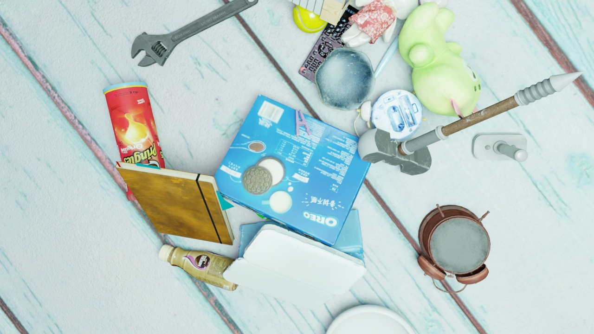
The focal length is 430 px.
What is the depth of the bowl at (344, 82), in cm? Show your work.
Edges: (344, 47), (344, 110)
Physical size across the view ≈ 11.3 cm
Size in the image = 110 − 47 = 63 px
Depth = focal length × physical size ÷ size in the image = 430 × 11.3 ÷ 63 = 77.1 cm
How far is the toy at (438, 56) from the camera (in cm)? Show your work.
Edges: (418, 5), (462, 117)
Physical size across the view ≈ 20.0 cm
Size in the image = √((462 − 418)² + (117 − 5)²) = 120 px
Depth = focal length × physical size ÷ size in the image = 430 × 20.0 ÷ 120 = 71.7 cm
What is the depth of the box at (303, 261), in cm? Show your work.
Edges: (223, 277), (365, 268)
Physical size across the view ≈ 25.2 cm
Size in the image = √((365 − 223)² + (277 − 268)²) = 142 px
Depth = focal length × physical size ÷ size in the image = 430 × 25.2 ÷ 142 = 76.3 cm
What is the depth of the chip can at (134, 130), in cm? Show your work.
Edges: (123, 82), (143, 166)
Physical size across the view ≈ 16.4 cm
Size in the image = √((143 − 123)² + (166 − 82)²) = 86 px
Depth = focal length × physical size ÷ size in the image = 430 × 16.4 ÷ 86 = 82.0 cm
